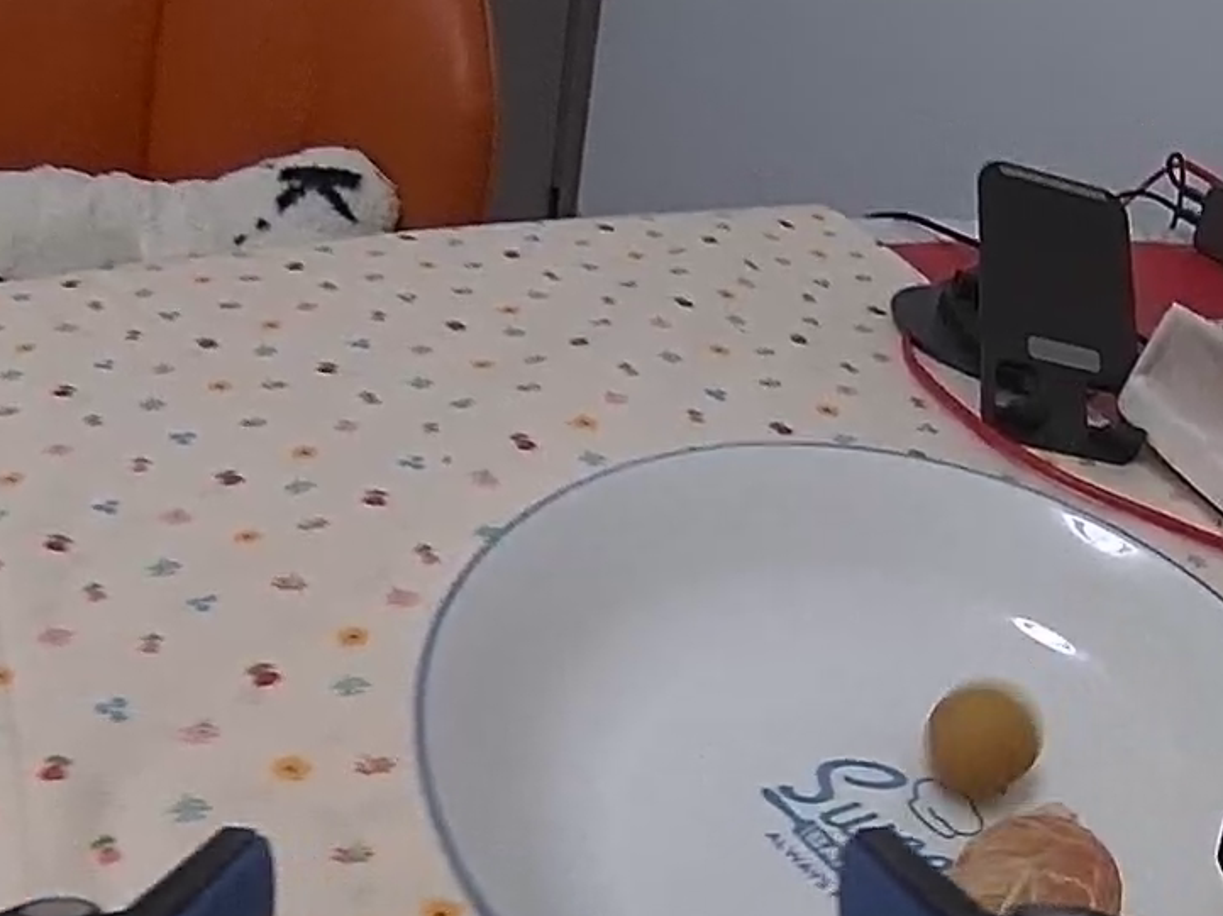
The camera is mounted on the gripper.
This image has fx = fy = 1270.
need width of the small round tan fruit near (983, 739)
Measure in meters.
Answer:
0.026 meters.
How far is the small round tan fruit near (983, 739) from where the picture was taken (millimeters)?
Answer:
262 millimeters.
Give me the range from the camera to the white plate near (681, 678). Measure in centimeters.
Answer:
29.0 centimeters.
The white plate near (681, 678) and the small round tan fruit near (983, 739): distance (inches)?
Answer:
2.8 inches.
